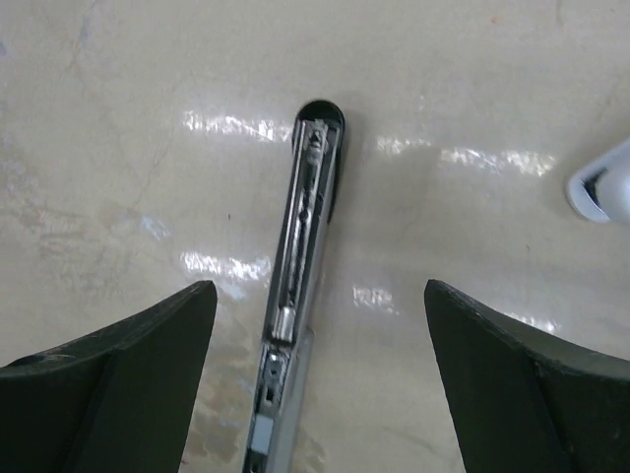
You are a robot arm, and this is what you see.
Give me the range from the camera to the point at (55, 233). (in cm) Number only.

28.2

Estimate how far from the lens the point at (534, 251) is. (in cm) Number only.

21.3

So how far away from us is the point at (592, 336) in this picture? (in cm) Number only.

21.5

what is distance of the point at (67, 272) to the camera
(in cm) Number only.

28.7

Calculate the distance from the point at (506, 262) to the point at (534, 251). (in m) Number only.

0.015

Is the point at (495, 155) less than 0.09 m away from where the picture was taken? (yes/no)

No.

